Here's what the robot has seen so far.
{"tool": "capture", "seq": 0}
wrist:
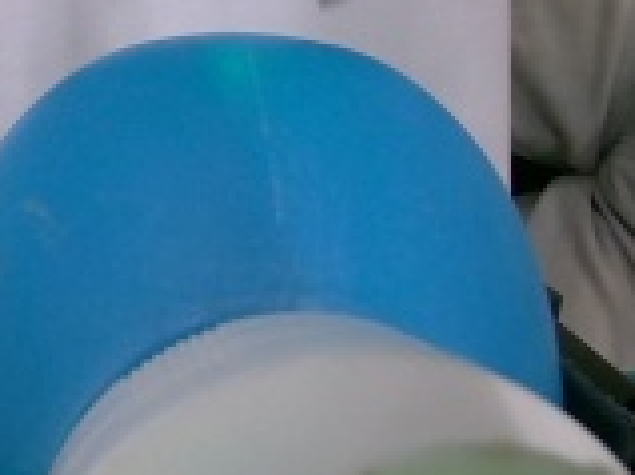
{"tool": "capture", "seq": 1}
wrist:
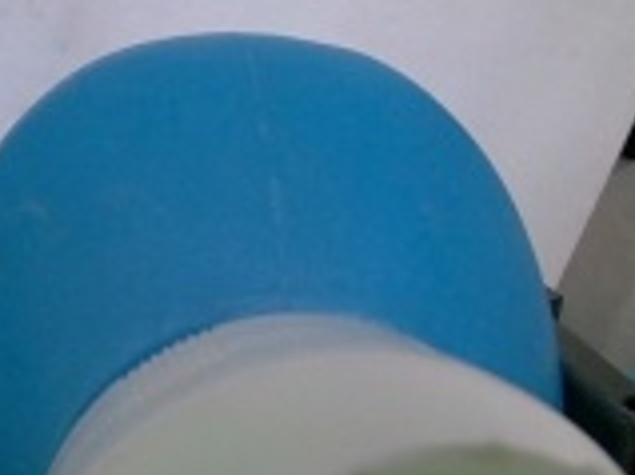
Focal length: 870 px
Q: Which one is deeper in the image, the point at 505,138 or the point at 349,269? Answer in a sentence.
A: When the point at 349,269 and the point at 505,138 are compared by camera distance, the farther is the point at 505,138.
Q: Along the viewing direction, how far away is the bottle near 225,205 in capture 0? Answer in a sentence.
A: Along the camera's viewing axis, the bottle near 225,205 in capture 0 is 80 mm out.
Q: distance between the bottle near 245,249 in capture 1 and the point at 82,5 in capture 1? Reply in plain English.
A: Straight-line distance, the bottle near 245,249 in capture 1 to the point at 82,5 in capture 1: 351 mm.
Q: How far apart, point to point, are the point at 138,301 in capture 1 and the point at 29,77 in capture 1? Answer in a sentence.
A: In the real scene, the point at 138,301 in capture 1 and the point at 29,77 in capture 1 are separated by 349 mm, point to point.
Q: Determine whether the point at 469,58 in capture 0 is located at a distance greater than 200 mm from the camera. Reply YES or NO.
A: YES.
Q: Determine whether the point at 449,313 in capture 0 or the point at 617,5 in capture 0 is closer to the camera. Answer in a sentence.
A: Of the point at 449,313 in capture 0 and the point at 617,5 in capture 0, the shallower in depth is the point at 449,313 in capture 0.
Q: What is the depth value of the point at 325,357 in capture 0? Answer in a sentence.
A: Along the camera's viewing axis, the point at 325,357 in capture 0 is 61 mm out.
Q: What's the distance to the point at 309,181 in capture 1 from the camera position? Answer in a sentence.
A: The range from the camera to the point at 309,181 in capture 1 is 84 mm.
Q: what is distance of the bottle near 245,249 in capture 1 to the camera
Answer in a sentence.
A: Along the camera's viewing axis, the bottle near 245,249 in capture 1 is 78 mm out.
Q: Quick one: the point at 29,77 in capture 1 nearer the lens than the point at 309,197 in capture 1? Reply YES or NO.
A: NO.
